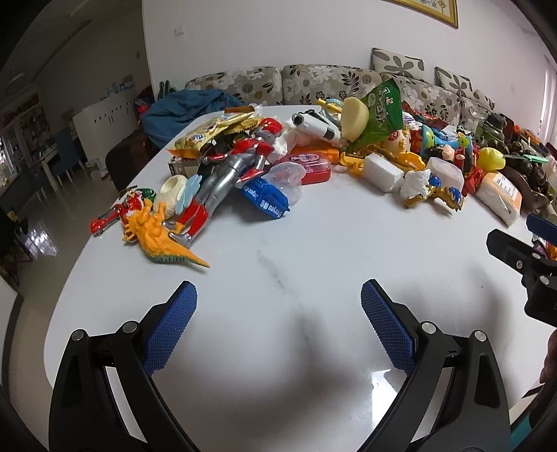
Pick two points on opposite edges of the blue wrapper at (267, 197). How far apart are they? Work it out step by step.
Actual size ≈ 2.9 cm
Opposite edges: (257, 208), (277, 187)
Apparent size = √((277 − 257)² + (208 − 187)²) = 29 px
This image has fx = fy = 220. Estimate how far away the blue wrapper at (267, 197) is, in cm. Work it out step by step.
Distance = focal length × actual size / apparent size = 220 × 2.9 / 29 = 22.0 cm
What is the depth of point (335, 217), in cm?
22.6
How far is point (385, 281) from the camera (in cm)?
16.4
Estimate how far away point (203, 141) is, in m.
0.221
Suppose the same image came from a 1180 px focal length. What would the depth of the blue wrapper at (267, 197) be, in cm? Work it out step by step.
Distance = focal length × actual size / apparent size = 1180 × 2.9 / 29 = 118.0 cm
